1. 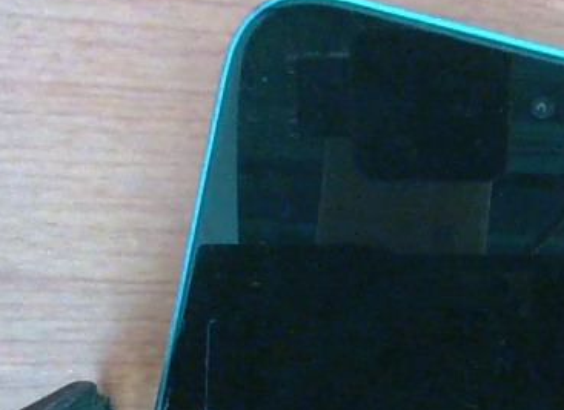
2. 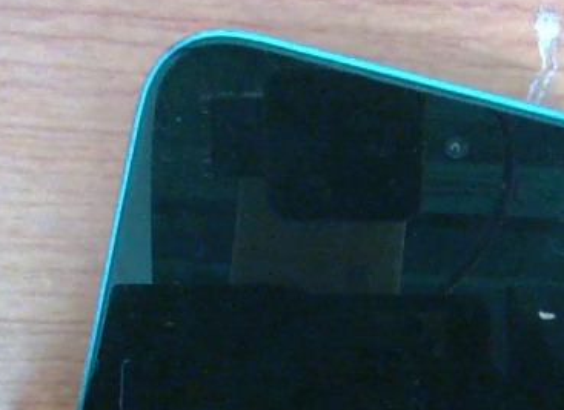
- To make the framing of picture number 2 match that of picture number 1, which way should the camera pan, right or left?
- left
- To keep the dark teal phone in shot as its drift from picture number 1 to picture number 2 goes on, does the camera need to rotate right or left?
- left
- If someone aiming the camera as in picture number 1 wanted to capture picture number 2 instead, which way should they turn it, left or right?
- right
